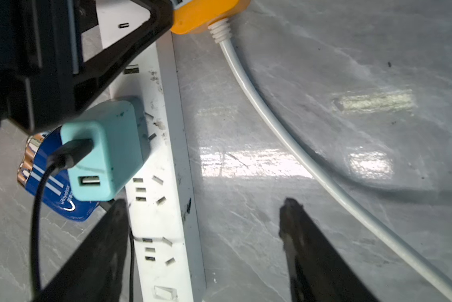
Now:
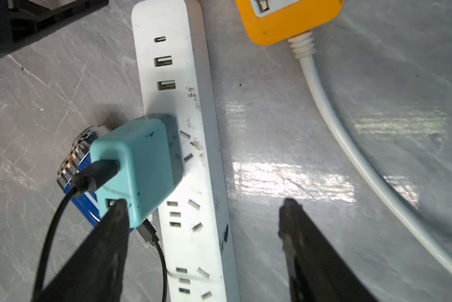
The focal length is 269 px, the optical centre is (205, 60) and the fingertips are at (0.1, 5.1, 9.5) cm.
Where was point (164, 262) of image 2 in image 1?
[131, 233]
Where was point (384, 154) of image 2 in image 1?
[299, 121]
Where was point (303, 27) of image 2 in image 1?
[212, 15]
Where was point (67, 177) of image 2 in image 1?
[26, 176]
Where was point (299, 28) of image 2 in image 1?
[209, 16]
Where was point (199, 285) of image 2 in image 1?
[163, 253]
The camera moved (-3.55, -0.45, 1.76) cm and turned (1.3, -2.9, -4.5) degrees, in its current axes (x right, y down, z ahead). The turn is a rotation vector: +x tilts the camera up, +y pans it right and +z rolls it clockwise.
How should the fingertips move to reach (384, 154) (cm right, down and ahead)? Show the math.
Match in image 1: (299, 121)
Lens distortion: small
Corrected for the turn = (299, 121) rotated by (-1.3, 2.9, 4.5) degrees = (310, 137)
Disparity in x = 310 − 384 = -74 px
Pixels from centre = 310 − 205 = 105 px
Depth = (focal length × move right − pixels from centre × move ahead) / disparity = (269 × (-3.55) − 105 × 1.76) / (-74) = (-954.95 − 184.8) / (-74) = -1139.75 / (-74) = 15.4 cm
Right of the camera ≈ 10.3 cm
Down from the camera ≈ 5.1 cm
Offset = (right, down, depth) − fingertips = (10.3, 5.1, 15.4) − (0.1, 5.1, 9.5) = (10.2, 0.0, 5.9) cm
Between the fingers? no
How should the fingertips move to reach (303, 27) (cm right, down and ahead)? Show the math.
Match in image 1: (212, 15)
Lens distortion: small
Corrected for the turn = (212, 15) rotated by (-1.3, 2.9, 4.5) degrees = (229, 22)
Disparity in x = 229 − 303 = -74 px
Pixels from centre = 229 − 205 = 24 px
Depth = (focal length × move right − pixels from centre × move ahead) / disparity = (269 × (-3.55) − 24 × 1.76) / (-74) = (-954.95 − 42.24) / (-74) = -997.19 / (-74) = 13.5 cm
Right of the camera ≈ 4.9 cm
Down from the camera ≈ -1.5 cm
Offset = (right, down, depth) − fingertips = (4.9, -1.5, 13.5) − (0.1, 5.1, 9.5) = (4.8, -6.6, 4.0) cm
Between the fingers? no
